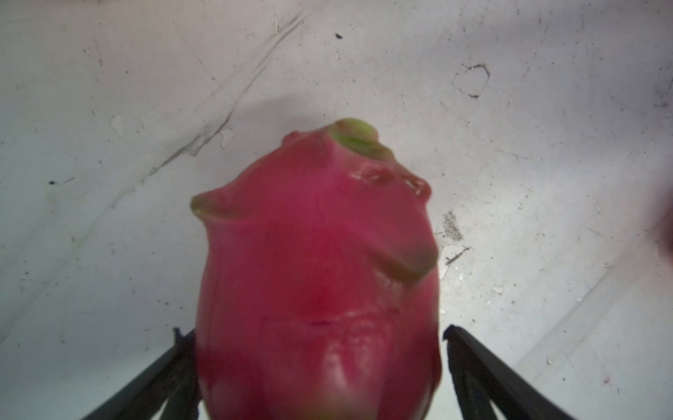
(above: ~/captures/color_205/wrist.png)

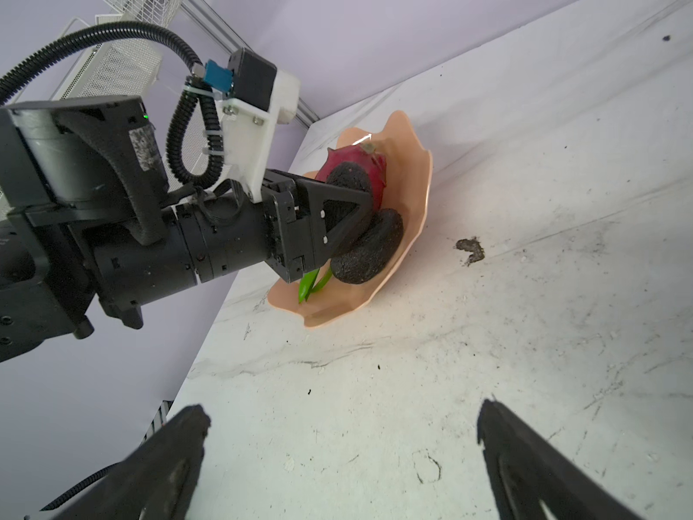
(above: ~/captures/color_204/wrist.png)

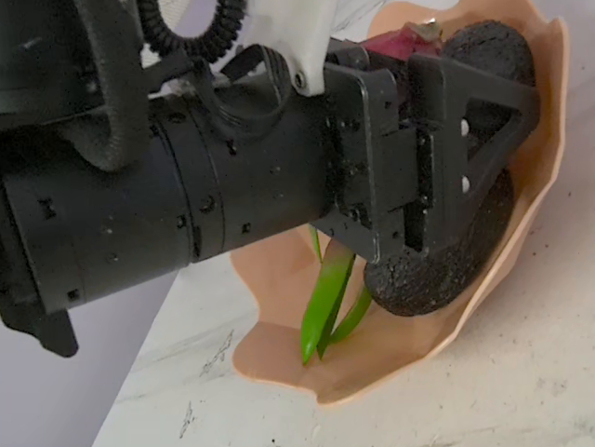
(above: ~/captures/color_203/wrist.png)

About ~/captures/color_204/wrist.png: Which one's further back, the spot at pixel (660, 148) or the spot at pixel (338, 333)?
the spot at pixel (338, 333)
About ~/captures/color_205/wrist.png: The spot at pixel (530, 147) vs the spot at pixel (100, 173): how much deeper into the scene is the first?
0.022m
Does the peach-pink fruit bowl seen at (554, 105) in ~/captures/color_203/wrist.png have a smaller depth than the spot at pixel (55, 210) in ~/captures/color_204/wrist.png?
no
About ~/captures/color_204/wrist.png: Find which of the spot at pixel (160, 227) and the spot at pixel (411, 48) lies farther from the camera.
the spot at pixel (411, 48)
